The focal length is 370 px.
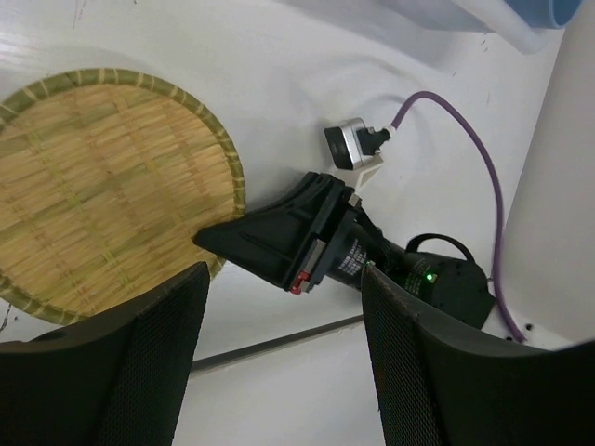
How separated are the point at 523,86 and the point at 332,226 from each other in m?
0.559

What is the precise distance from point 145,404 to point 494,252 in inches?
32.36

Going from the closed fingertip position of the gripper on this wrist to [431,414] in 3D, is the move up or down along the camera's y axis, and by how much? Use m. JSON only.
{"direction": "down", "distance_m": 0.020}

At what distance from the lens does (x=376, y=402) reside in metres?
0.609

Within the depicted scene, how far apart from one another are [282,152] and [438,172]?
0.291 meters

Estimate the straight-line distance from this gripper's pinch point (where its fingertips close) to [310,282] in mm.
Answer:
150

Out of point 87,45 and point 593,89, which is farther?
point 593,89

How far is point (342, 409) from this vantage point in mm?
544

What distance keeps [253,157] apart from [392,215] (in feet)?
0.783

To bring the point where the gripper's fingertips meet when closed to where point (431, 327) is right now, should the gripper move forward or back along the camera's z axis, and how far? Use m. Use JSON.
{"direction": "back", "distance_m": 0.067}

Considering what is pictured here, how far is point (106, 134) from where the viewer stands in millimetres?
234

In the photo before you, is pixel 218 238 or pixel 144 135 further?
pixel 218 238

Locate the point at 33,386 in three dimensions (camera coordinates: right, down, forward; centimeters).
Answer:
(-3.8, 2.3, 5.3)

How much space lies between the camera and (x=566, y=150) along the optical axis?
0.707 meters

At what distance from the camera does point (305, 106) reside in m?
0.345

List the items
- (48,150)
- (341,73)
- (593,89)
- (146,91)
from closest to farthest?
(48,150) → (146,91) → (341,73) → (593,89)

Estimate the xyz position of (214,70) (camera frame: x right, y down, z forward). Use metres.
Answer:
(-0.064, -0.120, 0.280)

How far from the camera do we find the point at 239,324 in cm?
37.0

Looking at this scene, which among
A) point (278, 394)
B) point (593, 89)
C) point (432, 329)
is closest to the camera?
point (432, 329)

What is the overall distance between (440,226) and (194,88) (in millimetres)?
448

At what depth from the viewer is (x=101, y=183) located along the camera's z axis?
0.799 feet

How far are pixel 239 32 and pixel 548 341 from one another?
0.822 m

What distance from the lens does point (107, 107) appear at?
0.744 ft

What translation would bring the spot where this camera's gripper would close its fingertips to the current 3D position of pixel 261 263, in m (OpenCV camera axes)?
(-0.023, 0.013, 0.147)

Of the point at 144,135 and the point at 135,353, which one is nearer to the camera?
the point at 135,353

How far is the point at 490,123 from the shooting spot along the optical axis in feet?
1.952

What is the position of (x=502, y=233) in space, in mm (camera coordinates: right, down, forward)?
(437, 15, 772)
